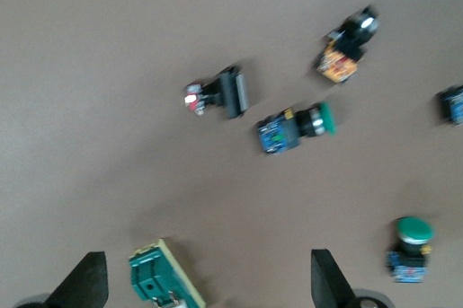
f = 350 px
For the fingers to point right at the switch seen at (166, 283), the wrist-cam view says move down.
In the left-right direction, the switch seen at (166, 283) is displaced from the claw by 7 centimetres left.
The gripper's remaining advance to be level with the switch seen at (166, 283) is 23 centimetres.
